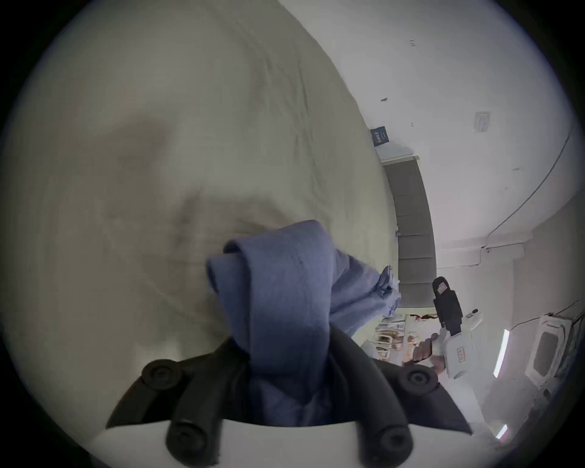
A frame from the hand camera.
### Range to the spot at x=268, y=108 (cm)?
13.5 centimeters

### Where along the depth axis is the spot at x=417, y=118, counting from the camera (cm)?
79.5 centimeters

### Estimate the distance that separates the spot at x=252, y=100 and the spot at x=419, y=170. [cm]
143.7 centimeters

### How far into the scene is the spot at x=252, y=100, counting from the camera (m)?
0.118 meters

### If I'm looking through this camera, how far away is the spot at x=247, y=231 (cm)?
11.3 centimeters

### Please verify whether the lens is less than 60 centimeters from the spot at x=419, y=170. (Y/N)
N

